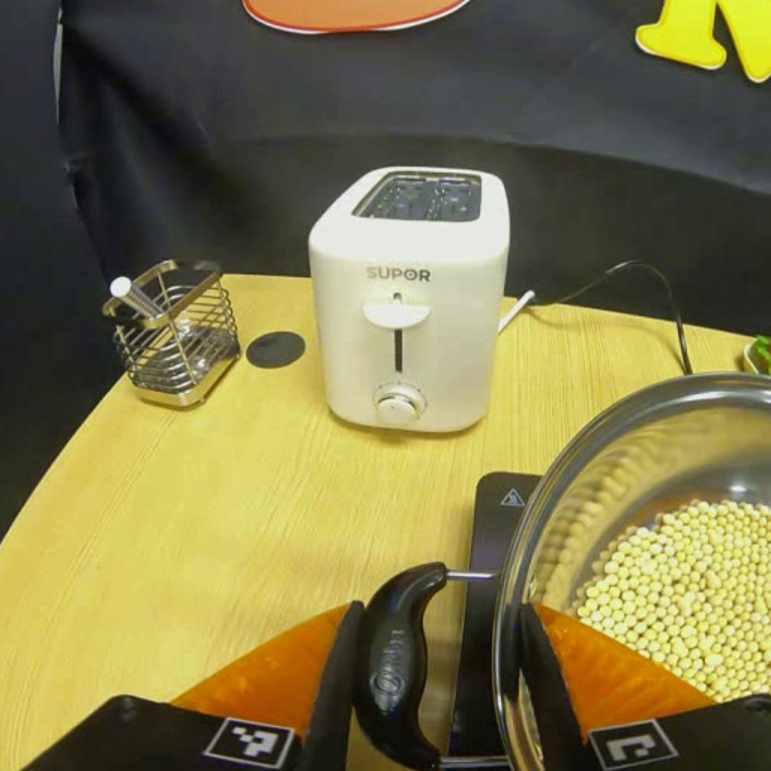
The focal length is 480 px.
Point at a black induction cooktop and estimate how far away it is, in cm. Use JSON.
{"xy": [483, 552], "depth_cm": 22.5}
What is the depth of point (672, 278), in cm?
53.1
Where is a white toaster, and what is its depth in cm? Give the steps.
Position in the image: (408, 297)
Edges: (314, 300), (504, 300)
Size in pixels = 504 - 314 = 190 px
Actual size ~ 10.9 cm
Distance from the camera = focal length * actual size / size in pixels = 480 * 10.9 / 190 = 27.5 cm
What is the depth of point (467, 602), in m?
0.207
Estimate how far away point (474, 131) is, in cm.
42.4
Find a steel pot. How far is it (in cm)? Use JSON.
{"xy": [701, 440], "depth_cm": 21.4}
